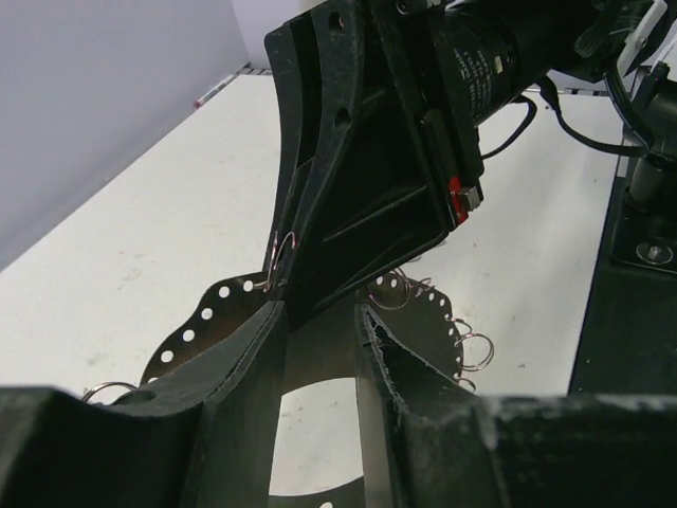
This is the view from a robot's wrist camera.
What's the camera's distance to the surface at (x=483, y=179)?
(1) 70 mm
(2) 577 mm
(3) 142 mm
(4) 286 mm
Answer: (2)
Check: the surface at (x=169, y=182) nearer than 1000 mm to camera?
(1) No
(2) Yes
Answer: (2)
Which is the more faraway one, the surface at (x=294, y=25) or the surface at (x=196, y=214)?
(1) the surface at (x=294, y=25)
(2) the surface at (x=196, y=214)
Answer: (2)
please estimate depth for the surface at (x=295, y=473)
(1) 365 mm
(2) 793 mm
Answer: (1)
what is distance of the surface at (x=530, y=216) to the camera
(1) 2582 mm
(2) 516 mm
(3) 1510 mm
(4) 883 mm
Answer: (2)
